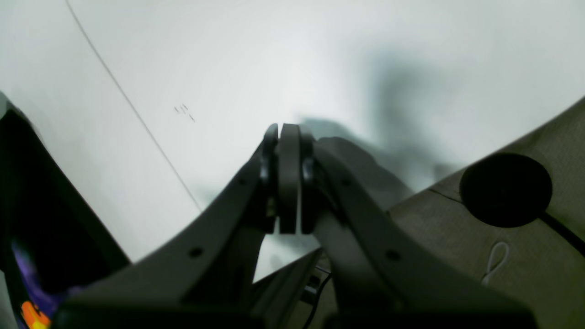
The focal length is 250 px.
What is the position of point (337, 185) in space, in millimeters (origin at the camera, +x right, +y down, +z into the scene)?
(14, 7, 82)

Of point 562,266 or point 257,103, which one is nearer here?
point 257,103

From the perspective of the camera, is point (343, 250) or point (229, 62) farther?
point (229, 62)

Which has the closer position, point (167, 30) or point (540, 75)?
point (540, 75)

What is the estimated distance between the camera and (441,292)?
4.9cm

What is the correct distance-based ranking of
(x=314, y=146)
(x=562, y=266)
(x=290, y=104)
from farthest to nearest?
(x=562, y=266) > (x=290, y=104) > (x=314, y=146)

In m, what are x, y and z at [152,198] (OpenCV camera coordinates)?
(-0.102, 0.024, 0.181)

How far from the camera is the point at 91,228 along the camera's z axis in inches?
8.14

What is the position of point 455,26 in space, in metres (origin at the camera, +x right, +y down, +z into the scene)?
(0.071, -0.061, 0.109)

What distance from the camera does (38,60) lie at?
195 mm

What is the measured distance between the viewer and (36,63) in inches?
7.72

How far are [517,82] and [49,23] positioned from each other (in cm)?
29.9

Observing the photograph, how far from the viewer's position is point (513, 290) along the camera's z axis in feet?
2.49

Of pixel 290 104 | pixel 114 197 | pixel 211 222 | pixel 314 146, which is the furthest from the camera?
pixel 114 197

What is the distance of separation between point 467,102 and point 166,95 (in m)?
0.17

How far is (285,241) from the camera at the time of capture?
153 mm

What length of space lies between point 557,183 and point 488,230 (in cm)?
21.2

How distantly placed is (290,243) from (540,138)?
0.86 metres

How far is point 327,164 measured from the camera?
92mm

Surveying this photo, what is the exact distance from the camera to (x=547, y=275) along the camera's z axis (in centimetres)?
72.2

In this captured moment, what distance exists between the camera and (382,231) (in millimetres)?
65

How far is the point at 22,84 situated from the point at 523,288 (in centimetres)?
116.2
